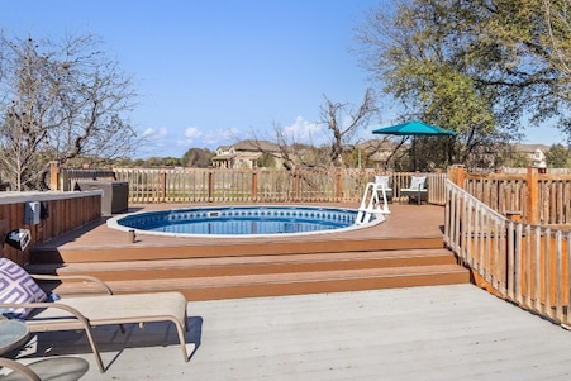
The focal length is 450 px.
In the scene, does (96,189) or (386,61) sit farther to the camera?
(386,61)

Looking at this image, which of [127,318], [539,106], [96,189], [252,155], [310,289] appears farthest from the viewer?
[252,155]

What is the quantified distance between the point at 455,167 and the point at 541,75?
9991 mm

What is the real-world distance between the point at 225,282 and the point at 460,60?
45.1ft

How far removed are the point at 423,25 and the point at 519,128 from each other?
515 centimetres

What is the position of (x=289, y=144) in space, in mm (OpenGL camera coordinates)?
(188, 1902, -18445)

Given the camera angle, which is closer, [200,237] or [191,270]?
[191,270]

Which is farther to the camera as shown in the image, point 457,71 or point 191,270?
point 457,71

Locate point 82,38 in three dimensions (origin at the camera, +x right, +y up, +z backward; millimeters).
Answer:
(-5082, 3848, -11472)

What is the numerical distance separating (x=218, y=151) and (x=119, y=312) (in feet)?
127

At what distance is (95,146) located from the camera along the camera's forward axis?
40.4 ft

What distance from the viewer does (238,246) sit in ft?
18.4

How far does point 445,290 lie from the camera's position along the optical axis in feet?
16.7

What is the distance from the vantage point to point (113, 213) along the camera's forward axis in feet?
31.9

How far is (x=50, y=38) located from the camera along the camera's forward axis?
11085 millimetres

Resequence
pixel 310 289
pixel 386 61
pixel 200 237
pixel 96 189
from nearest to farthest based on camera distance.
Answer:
pixel 310 289 → pixel 200 237 → pixel 96 189 → pixel 386 61

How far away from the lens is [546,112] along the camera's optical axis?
13.7 m

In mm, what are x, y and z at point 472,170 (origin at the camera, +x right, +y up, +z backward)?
(7024, 759, -16211)

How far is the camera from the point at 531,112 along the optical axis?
14351 millimetres

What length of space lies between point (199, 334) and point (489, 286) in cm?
330

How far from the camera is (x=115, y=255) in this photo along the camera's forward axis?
17.8 feet

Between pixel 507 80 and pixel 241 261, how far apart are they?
1314 centimetres

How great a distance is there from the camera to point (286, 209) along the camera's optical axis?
39.3 feet
